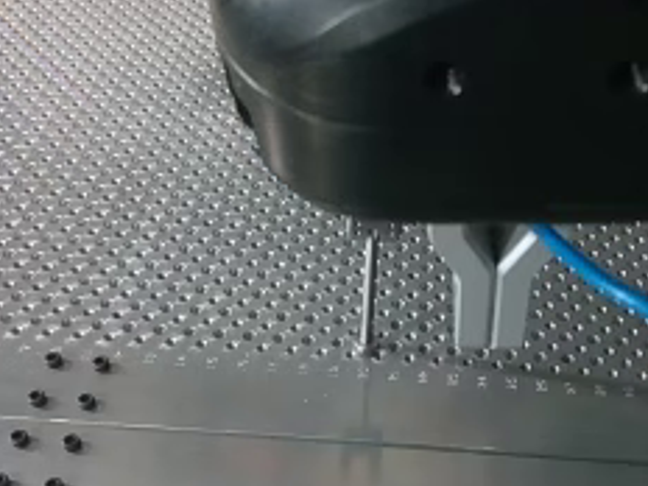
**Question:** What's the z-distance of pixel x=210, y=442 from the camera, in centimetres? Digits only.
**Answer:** 52.1

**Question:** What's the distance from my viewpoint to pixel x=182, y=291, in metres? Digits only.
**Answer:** 0.615

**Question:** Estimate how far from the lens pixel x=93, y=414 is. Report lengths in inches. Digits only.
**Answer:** 21.2

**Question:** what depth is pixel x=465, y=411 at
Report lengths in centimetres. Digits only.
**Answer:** 53.5

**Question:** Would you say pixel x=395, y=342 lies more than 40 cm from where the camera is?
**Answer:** Yes.

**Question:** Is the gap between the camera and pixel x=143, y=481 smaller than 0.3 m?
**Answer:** No.

